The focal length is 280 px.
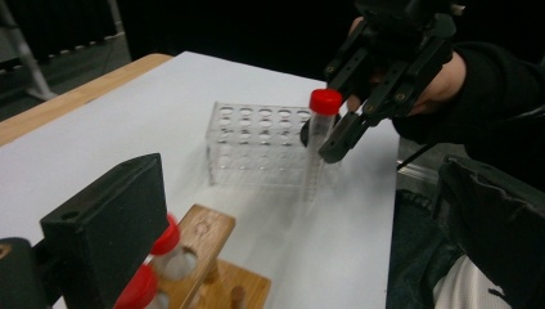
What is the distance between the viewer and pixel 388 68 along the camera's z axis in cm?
22.6

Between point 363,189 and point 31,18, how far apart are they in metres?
2.41

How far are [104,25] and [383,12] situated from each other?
271.7 centimetres

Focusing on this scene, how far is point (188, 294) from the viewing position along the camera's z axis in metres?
0.16

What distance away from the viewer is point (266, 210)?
319 mm

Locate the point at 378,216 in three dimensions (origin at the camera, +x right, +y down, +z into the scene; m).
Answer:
(0.123, 0.072, 0.323)

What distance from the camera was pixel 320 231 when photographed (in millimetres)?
303

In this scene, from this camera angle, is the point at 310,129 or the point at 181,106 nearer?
the point at 310,129

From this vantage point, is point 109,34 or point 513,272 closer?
point 513,272

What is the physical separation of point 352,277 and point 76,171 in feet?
1.13

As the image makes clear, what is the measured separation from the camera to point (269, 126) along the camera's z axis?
0.33 m

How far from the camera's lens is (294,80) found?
0.58m

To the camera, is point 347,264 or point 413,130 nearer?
point 347,264

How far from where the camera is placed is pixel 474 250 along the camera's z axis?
0.07m

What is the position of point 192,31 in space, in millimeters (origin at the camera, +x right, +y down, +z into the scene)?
(-382, -585, 1319)

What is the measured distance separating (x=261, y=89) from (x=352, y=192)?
285 millimetres

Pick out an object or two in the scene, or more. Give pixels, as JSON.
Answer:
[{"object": "clear plastic rack", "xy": [257, 146]}]

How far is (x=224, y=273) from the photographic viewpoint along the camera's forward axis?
0.801ft
